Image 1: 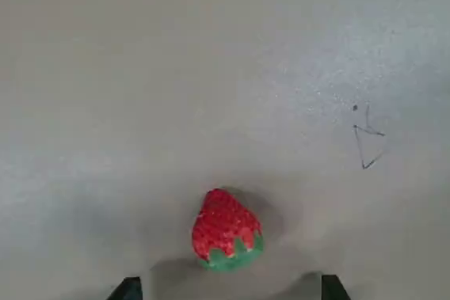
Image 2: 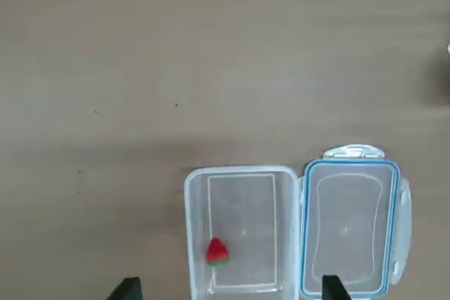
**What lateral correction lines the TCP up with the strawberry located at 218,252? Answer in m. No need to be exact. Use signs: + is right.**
-0.04

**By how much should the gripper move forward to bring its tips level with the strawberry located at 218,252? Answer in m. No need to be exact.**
0.25

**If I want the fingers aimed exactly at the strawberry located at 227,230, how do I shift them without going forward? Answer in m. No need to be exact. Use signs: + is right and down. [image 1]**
0.00, -0.03

